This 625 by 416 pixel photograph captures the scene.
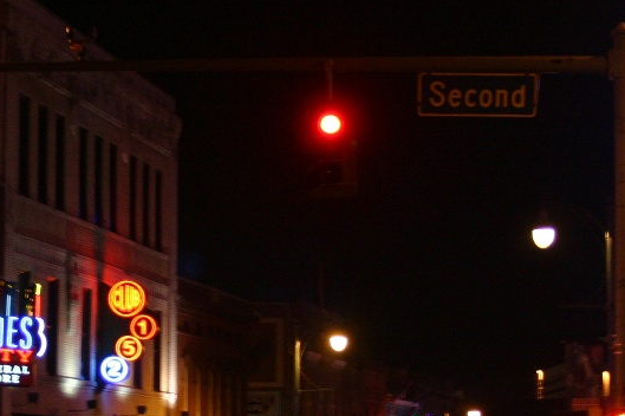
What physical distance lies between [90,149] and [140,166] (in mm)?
4331

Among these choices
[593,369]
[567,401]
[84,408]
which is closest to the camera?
[84,408]

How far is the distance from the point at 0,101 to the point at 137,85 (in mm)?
9966

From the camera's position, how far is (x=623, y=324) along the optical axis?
63.4 feet

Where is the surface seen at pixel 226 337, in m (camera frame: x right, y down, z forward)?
(-2.78, 4.19, 57.50)

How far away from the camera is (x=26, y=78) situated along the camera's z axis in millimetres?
41849

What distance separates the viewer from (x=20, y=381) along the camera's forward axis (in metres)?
38.0

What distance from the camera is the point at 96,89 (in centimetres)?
4643

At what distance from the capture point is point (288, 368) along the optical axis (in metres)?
60.3

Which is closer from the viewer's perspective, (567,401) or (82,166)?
(82,166)

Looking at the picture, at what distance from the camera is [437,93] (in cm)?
1745

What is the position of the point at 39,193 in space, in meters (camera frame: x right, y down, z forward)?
(-6.60, -0.37, 42.71)

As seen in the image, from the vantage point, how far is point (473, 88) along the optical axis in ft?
57.4

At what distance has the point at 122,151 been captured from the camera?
48.6 meters

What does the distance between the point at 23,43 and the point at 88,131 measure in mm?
5244

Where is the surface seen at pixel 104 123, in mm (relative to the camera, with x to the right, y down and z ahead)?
(-5528, -2261, 47186)

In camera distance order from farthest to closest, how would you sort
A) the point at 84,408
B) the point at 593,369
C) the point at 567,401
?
the point at 567,401
the point at 593,369
the point at 84,408

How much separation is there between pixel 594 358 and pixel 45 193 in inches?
698

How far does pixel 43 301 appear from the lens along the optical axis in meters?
42.3

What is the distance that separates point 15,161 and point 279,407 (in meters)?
22.4

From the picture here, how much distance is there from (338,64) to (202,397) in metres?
38.3

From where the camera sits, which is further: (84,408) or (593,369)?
(593,369)
